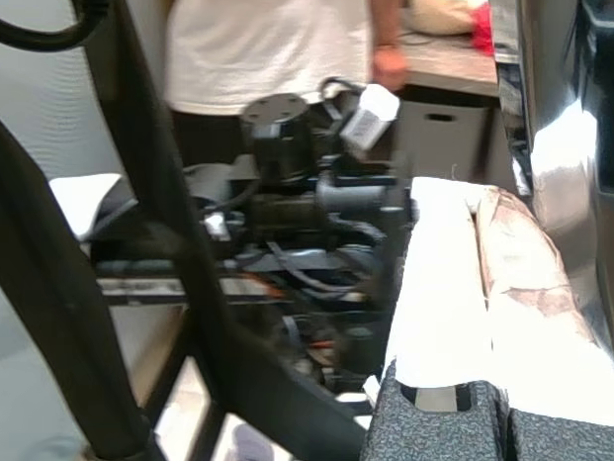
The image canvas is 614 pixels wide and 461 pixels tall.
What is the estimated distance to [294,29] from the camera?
47.67 inches

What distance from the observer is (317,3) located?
1192mm

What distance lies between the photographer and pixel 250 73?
4.095ft

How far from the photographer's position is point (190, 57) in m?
1.24

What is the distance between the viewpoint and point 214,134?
1314 millimetres

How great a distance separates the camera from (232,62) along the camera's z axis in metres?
1.24

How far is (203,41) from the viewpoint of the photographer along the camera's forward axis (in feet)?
3.99
